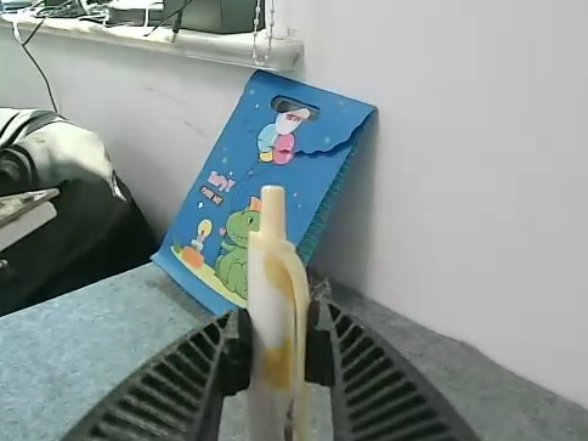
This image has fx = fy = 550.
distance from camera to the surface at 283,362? 127 mm
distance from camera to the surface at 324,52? 568 mm
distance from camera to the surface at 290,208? 558 mm
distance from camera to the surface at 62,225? 737 mm
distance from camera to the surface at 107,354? 541 mm
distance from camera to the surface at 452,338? 551 mm
